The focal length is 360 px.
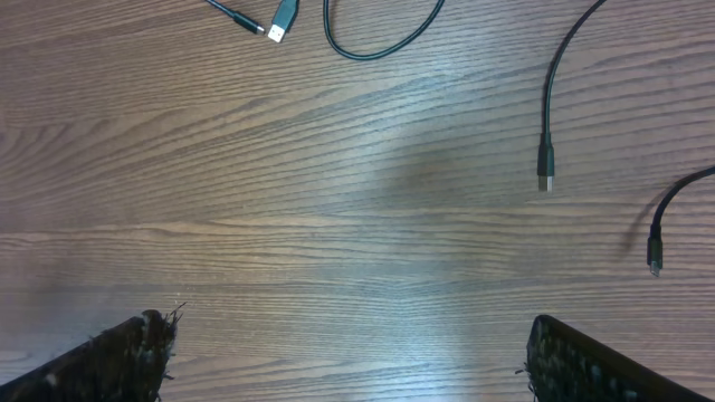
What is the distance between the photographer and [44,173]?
0.422 meters

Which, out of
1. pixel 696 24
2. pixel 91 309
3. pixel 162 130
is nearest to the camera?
pixel 696 24

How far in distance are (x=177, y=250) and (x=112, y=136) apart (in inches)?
5.66

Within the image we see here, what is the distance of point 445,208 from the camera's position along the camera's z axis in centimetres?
34.1

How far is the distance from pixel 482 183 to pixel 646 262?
0.158 m

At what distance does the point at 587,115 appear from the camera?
0.998ft

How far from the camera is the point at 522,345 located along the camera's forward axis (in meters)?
0.350

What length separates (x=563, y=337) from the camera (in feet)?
0.262

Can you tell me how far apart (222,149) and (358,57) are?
16.5 centimetres

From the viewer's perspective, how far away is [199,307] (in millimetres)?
414

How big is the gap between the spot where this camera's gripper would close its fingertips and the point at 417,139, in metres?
0.263

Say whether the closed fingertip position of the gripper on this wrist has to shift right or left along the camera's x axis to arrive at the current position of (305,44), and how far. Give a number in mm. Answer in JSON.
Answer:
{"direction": "left", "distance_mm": 46}

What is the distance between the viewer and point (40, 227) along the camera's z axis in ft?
1.434

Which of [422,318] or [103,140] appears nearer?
[422,318]

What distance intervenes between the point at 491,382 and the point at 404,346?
9.2 cm

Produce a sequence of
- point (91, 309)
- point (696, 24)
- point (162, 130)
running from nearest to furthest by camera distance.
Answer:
1. point (696, 24)
2. point (162, 130)
3. point (91, 309)

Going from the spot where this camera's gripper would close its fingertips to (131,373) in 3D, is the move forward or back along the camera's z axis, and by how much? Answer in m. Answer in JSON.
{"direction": "back", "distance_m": 0.019}

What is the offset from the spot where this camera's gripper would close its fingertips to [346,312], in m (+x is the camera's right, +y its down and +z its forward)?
(-0.008, 0.084, 0.285)

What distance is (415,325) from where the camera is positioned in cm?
36.8

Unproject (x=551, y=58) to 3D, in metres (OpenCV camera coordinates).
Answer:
(0.165, -0.118, 0.302)

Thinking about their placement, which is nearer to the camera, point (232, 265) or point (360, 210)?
point (360, 210)

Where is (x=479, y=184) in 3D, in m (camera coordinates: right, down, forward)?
(0.115, -0.013, 0.331)

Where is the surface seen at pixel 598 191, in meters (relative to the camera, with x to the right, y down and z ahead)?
(0.212, -0.007, 0.313)

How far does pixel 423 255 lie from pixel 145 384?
29.5 cm

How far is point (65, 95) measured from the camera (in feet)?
1.305

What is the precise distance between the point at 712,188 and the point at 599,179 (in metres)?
0.084

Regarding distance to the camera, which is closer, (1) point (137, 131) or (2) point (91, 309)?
(1) point (137, 131)
